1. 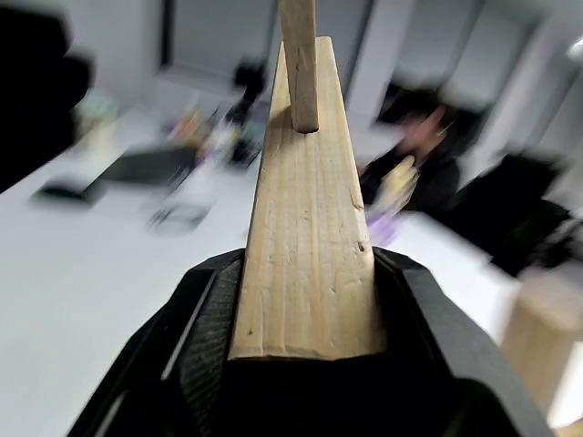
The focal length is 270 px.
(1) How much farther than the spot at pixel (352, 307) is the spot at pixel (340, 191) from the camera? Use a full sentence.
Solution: The extra depth of the spot at pixel (340, 191) over the spot at pixel (352, 307) is 2.7 centimetres.
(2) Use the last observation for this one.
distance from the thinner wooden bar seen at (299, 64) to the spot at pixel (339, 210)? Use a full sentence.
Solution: A straight line from the thinner wooden bar seen at (299, 64) to the spot at pixel (339, 210) would be 5.8 centimetres long.
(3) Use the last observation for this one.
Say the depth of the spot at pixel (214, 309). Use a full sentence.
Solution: Measured from the camera, the spot at pixel (214, 309) is 6.6 centimetres away.
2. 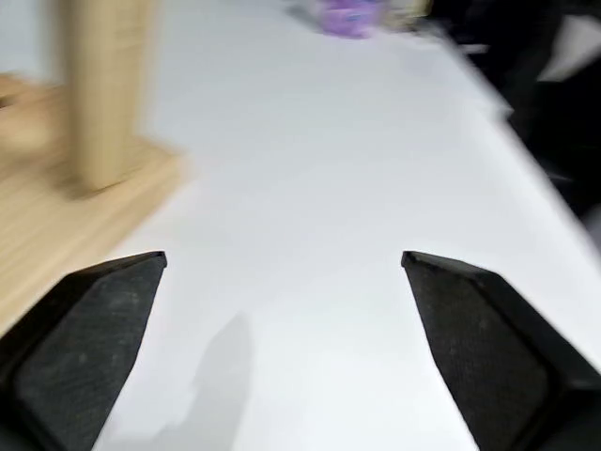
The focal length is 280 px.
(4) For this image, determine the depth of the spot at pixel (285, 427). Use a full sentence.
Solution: The spot at pixel (285, 427) has a depth from the camera of 13.3 centimetres.
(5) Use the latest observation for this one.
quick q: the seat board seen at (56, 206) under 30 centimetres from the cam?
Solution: yes
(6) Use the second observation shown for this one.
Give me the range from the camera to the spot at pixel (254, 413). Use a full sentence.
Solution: From the look of it, the spot at pixel (254, 413) is 13.3 centimetres from the camera.
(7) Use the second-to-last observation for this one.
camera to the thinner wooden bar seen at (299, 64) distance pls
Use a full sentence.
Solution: The distance between the lens and the thinner wooden bar seen at (299, 64) is 10.4 centimetres.
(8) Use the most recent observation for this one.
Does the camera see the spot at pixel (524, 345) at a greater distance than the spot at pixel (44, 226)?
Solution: no
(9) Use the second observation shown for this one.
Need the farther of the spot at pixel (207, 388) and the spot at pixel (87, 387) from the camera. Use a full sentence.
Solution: Looking at the spot at pixel (207, 388) and the spot at pixel (87, 387), the one further back is the spot at pixel (207, 388).
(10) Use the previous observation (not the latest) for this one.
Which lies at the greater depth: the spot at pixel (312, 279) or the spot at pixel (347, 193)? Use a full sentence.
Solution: Of the spot at pixel (312, 279) and the spot at pixel (347, 193), the more remote from the camera is the spot at pixel (347, 193).
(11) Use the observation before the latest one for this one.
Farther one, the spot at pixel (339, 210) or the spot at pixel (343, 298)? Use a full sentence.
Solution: Of the pair the spot at pixel (339, 210) and the spot at pixel (343, 298), the one farther out is the spot at pixel (339, 210).
